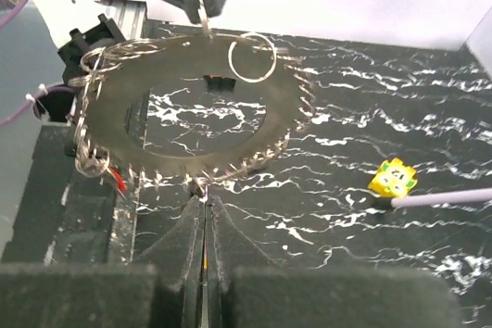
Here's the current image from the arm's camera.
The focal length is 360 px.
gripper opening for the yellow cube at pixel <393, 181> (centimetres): 5.4
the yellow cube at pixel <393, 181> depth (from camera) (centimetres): 53.7
